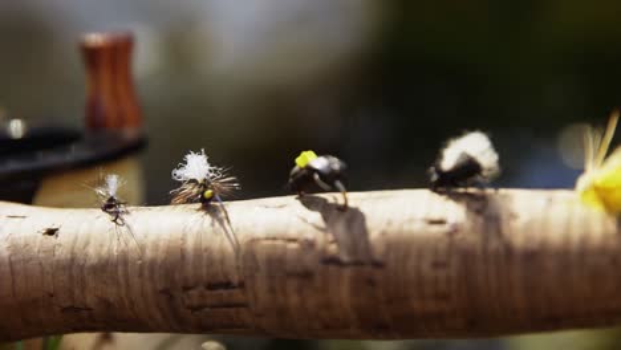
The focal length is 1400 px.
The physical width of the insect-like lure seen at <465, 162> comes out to 0.9 cm.
